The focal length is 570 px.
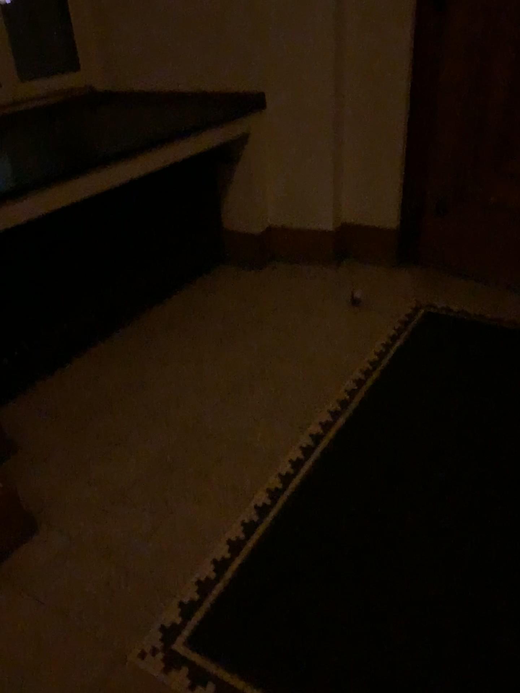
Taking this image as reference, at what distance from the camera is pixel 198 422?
222 centimetres

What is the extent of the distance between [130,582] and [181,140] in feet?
6.23

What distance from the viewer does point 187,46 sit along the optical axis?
123 inches

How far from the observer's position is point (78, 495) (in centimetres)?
193

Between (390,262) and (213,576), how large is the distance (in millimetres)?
2226

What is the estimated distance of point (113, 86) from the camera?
3.36 meters

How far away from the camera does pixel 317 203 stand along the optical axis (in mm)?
3297

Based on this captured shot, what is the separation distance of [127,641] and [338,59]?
277cm

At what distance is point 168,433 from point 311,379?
65 cm

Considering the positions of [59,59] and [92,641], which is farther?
[59,59]

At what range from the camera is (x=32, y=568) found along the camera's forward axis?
1.68 meters

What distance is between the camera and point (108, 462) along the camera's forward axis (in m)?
2.05

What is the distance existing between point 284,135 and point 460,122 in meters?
0.92

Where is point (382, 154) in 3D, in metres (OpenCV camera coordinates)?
(0.67, -1.01, 3.14)

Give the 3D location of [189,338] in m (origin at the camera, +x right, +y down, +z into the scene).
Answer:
(-0.33, 0.00, 2.74)

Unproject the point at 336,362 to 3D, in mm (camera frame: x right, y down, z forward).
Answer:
(338, 104, 2512)

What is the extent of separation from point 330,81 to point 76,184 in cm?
152

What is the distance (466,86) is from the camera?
9.06 ft

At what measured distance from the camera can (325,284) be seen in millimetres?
3154
